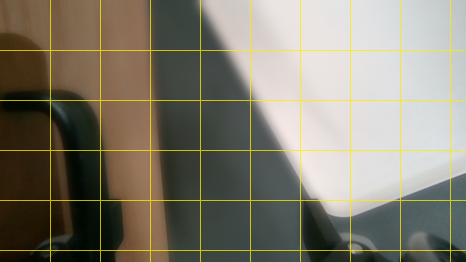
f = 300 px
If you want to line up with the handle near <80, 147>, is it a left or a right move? Left.
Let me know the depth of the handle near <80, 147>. 9.9 cm.
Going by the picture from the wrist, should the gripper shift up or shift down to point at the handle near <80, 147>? Up.
